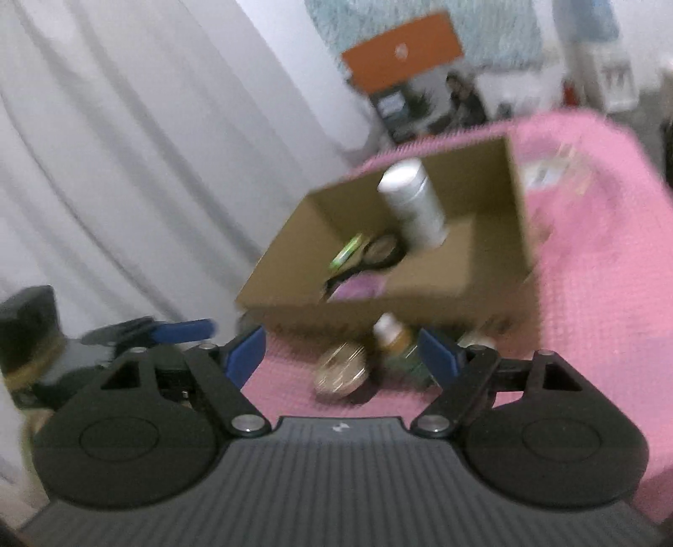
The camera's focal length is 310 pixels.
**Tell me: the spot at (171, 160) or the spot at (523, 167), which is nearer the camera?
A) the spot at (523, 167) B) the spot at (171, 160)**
A

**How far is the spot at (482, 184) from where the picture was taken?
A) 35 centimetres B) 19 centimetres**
A

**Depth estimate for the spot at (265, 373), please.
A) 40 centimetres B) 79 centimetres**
A

